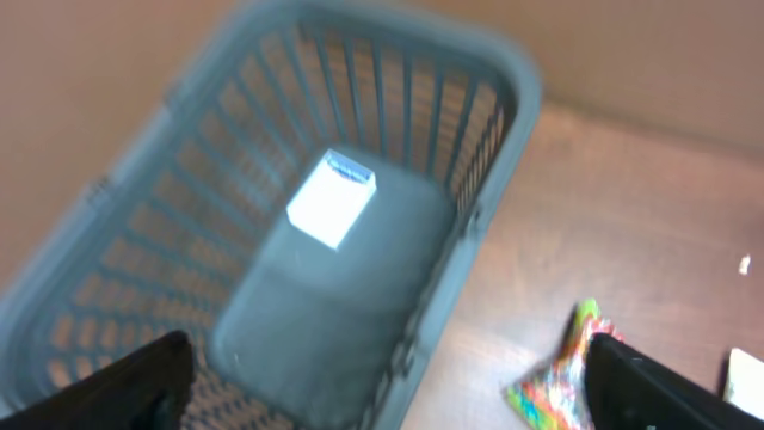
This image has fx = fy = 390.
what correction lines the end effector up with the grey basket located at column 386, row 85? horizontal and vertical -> Right: 0.3 centimeters; up: 1.7 centimeters
